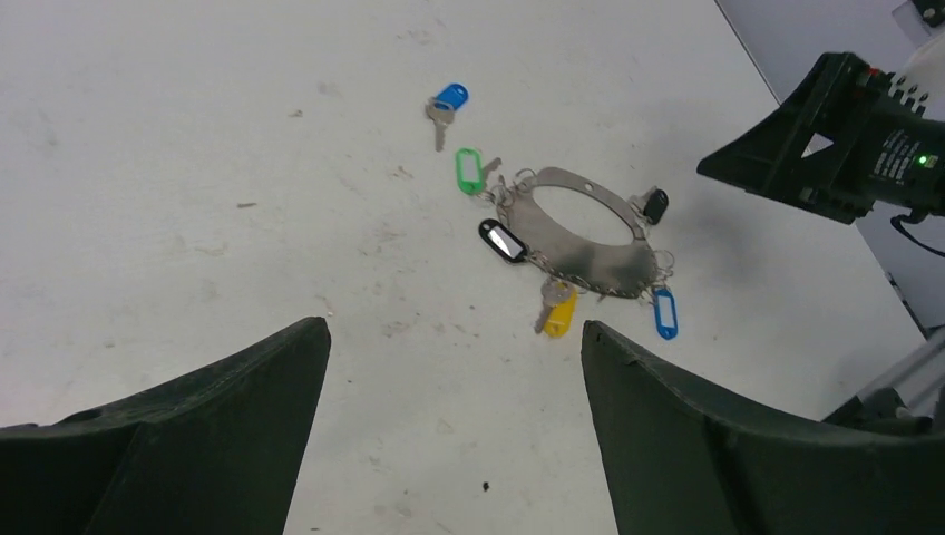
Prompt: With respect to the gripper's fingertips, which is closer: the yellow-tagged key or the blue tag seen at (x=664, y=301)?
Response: yellow-tagged key

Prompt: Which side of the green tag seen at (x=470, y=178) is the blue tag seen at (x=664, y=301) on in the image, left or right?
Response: right

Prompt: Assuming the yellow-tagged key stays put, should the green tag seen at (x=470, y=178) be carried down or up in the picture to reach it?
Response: down

